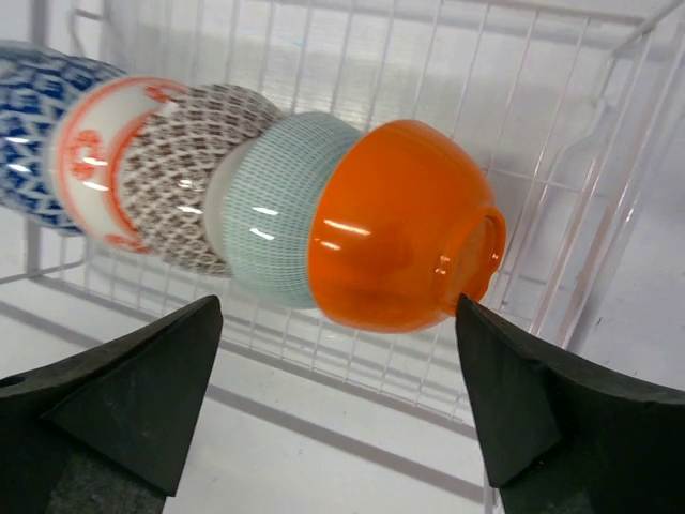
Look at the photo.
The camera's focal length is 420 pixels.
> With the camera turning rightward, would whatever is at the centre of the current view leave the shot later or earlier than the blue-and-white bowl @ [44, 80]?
later
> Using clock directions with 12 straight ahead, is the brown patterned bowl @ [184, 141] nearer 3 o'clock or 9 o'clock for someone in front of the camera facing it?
3 o'clock
